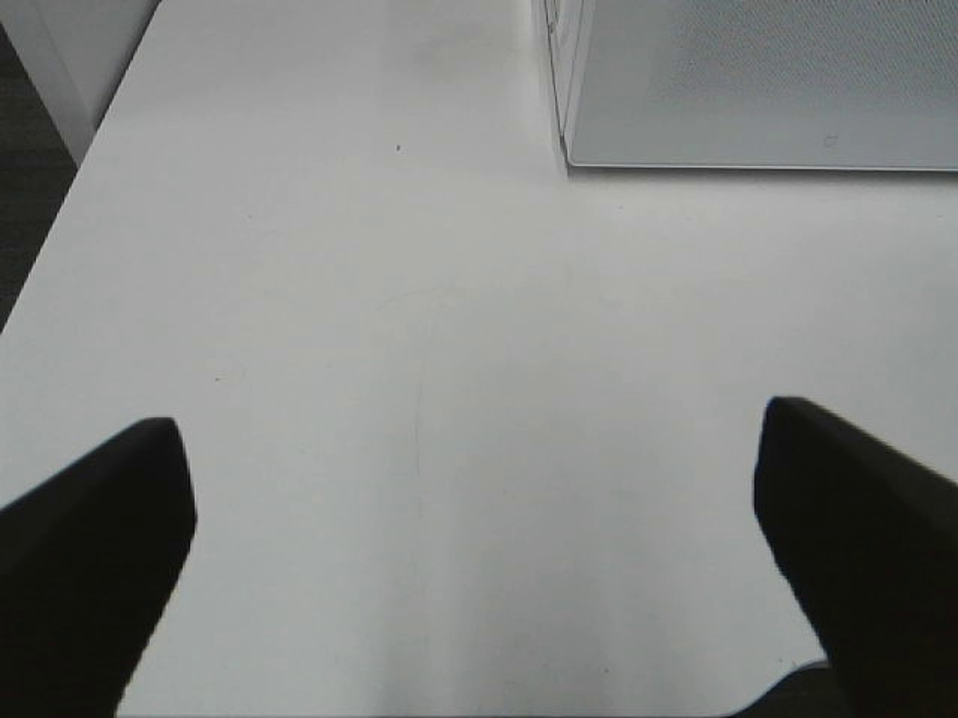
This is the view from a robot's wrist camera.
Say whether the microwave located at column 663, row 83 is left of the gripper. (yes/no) No
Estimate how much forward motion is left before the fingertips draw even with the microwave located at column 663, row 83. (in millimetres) 393
